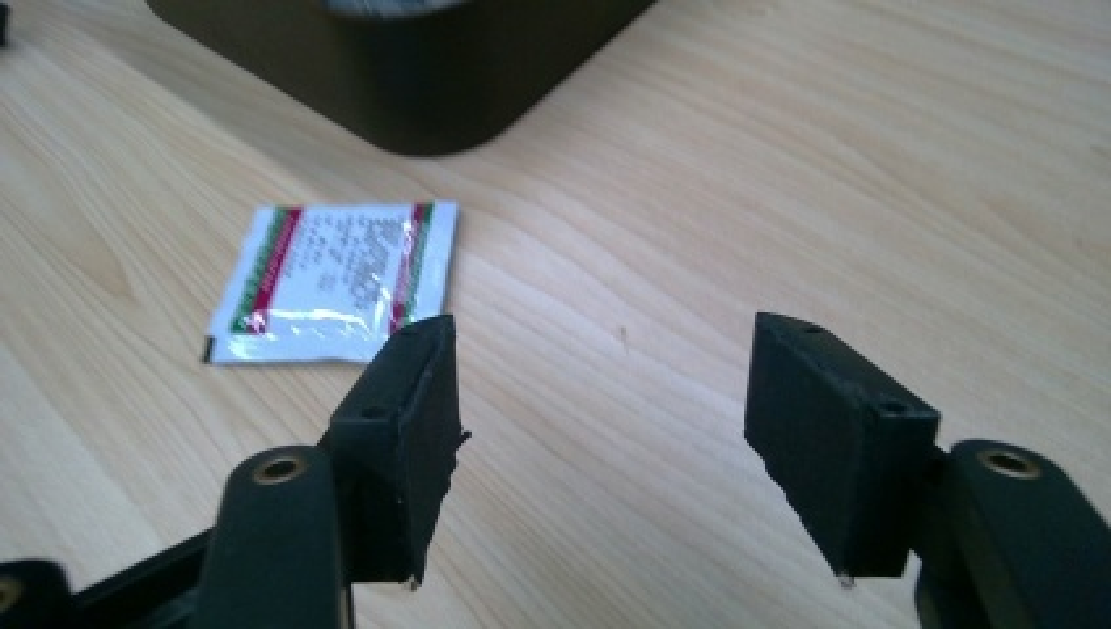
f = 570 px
From this photo, how wide is the white packet, in meters? Tell me briefly.
=> It's about 0.082 m across.
From where this photo was taken, how far away is the white packet, in meters? Tell me briefly.
=> Around 0.208 m.
